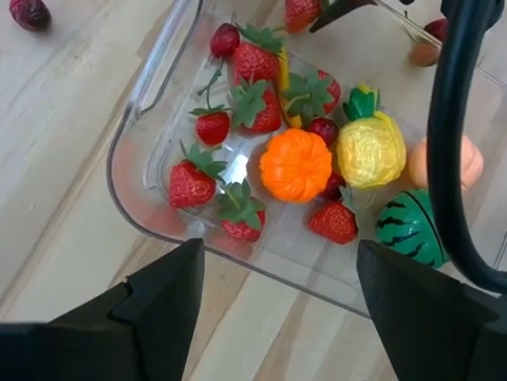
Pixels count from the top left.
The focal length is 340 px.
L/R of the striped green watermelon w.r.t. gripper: right
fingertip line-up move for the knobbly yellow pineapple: 0.071 metres right, 0.003 metres up
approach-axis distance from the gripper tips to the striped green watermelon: 0.117 metres
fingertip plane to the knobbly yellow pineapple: 0.136 metres
